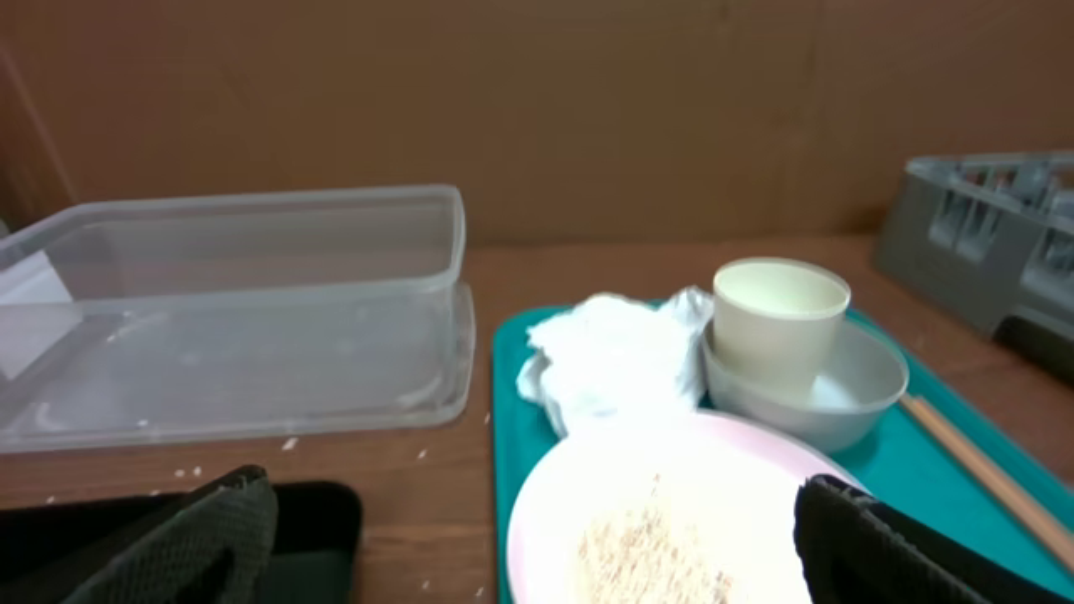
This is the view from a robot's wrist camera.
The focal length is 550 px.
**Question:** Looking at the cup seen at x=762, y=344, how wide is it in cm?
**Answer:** 6.8 centimetres

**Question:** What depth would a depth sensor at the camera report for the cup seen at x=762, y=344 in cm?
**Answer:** 31.6 centimetres

